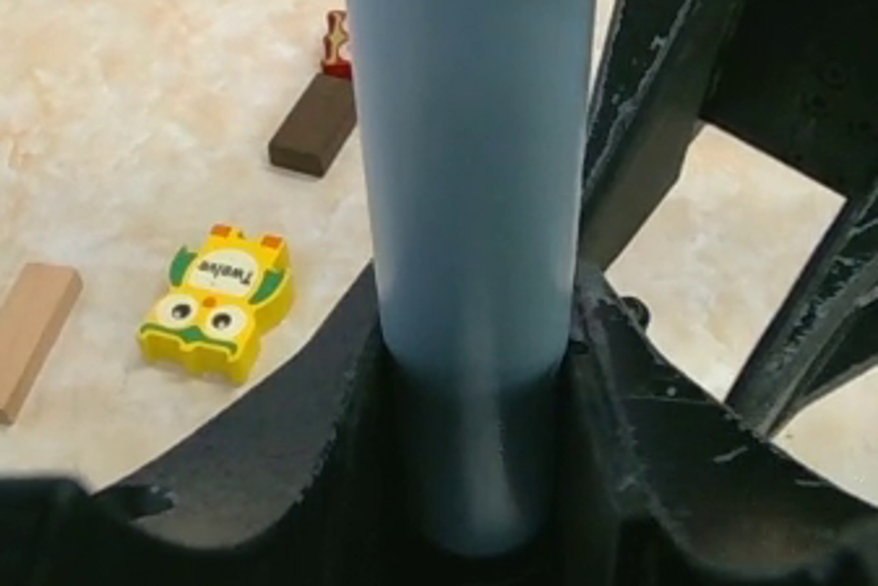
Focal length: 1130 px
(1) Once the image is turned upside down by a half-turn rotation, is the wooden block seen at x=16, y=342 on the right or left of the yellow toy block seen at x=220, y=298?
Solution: right
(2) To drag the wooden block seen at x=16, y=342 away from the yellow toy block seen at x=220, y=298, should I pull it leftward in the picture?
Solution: yes
